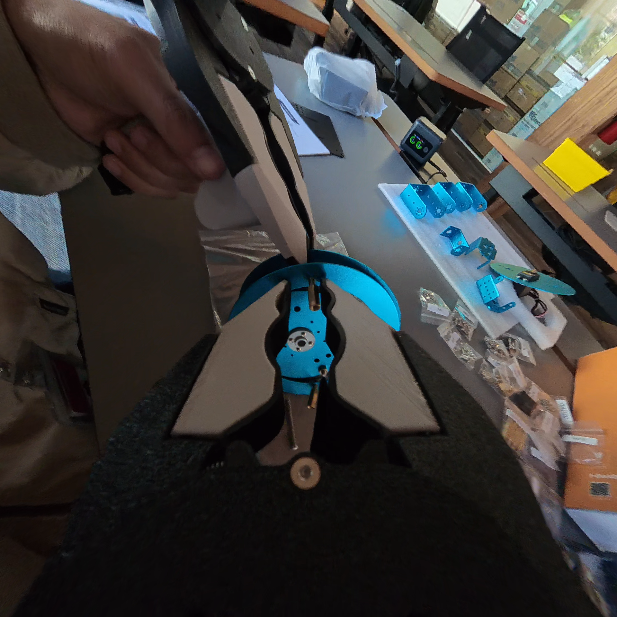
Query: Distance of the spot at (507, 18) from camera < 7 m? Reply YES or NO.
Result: YES
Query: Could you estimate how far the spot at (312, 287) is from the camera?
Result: 0.15 m
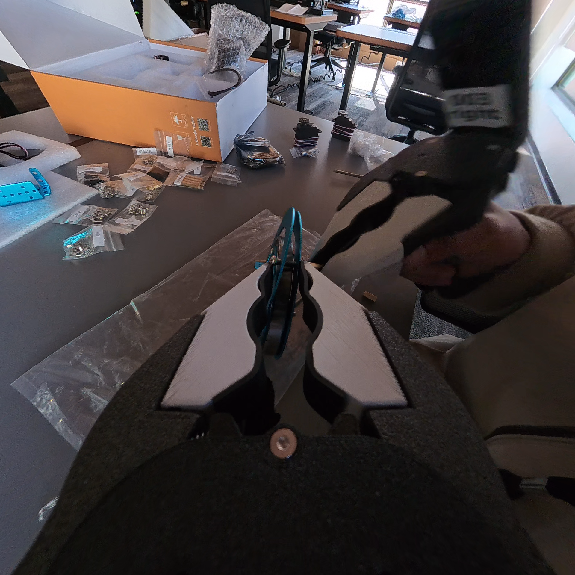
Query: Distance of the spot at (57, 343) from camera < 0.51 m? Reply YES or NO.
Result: YES
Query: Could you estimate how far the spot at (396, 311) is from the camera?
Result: 0.27 m
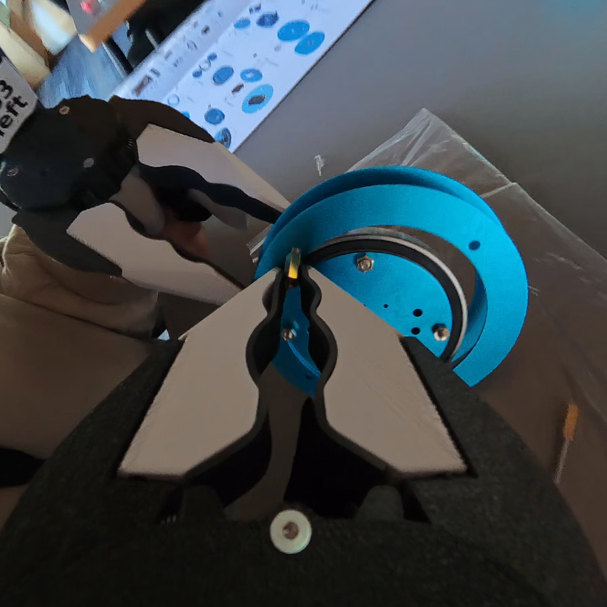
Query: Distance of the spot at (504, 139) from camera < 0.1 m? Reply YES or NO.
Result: NO
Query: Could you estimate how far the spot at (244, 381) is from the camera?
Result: 0.08 m
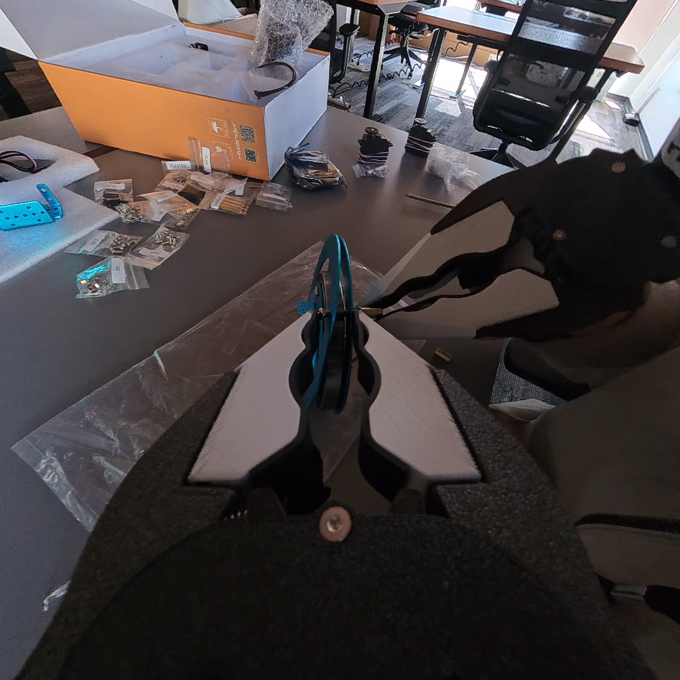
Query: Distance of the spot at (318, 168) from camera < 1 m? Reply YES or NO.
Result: YES
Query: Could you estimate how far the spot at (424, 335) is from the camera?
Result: 0.16 m
